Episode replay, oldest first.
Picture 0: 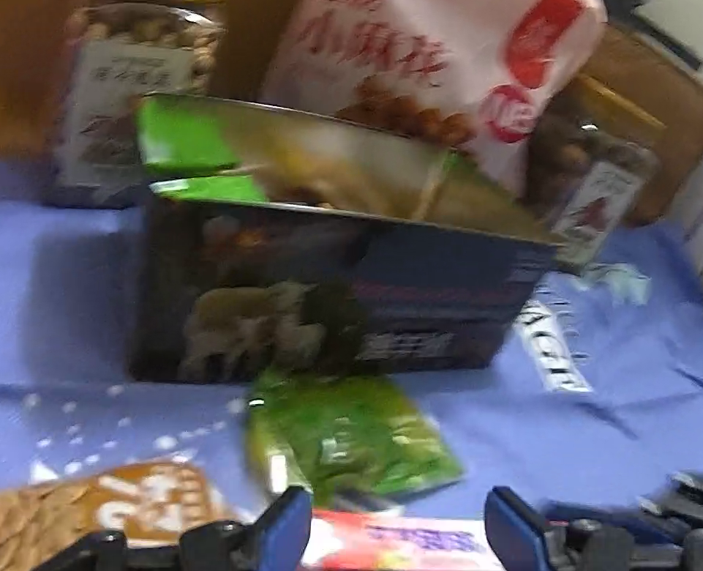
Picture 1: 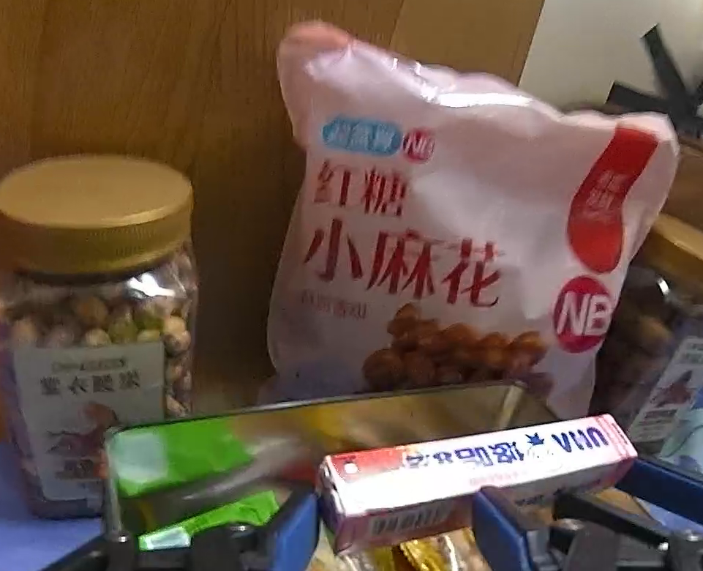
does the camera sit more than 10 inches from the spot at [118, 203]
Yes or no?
No.
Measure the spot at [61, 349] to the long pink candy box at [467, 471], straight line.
It's about 6.2 inches.
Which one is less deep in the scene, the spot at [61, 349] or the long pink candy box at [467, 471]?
The long pink candy box at [467, 471] is closer.
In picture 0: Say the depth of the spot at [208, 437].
I'd say 7.8 inches.
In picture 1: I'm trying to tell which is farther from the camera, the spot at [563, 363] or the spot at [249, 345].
It's the spot at [249, 345].
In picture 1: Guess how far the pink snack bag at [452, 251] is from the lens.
Approximately 10.2 inches.
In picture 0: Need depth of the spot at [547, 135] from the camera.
16.4 inches from the camera.
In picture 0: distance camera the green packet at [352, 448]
Roughly 8.3 inches from the viewpoint.
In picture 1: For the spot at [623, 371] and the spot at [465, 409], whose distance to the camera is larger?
Probably the spot at [623, 371].
